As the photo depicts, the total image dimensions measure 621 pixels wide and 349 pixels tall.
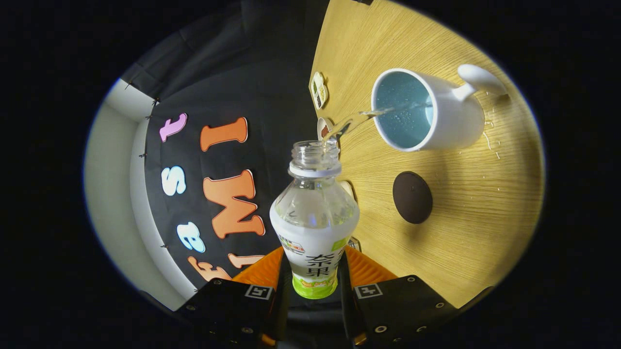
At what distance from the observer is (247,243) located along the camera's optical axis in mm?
719

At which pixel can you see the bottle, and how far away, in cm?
(314,218), 8.2 cm

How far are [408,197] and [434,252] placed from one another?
132mm

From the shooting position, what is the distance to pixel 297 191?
0.089m

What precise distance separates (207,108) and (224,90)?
170 millimetres

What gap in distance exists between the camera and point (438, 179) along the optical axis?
0.584ft

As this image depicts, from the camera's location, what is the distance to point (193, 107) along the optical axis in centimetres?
71.1

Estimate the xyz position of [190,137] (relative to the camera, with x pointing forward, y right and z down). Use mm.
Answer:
(710, -744, -300)

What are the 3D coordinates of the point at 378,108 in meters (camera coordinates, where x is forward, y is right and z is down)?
(0.122, 0.058, -0.076)

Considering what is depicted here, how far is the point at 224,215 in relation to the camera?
2.336 feet

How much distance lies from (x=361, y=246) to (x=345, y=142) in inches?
16.13

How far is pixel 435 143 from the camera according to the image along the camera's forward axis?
86 millimetres

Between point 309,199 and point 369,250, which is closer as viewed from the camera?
point 309,199

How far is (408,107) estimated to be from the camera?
0.123m

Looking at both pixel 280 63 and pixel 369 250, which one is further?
pixel 280 63

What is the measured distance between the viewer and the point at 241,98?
0.734m

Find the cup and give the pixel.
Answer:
(427, 111)

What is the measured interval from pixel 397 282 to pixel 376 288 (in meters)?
0.014

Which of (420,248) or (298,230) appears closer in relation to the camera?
(298,230)
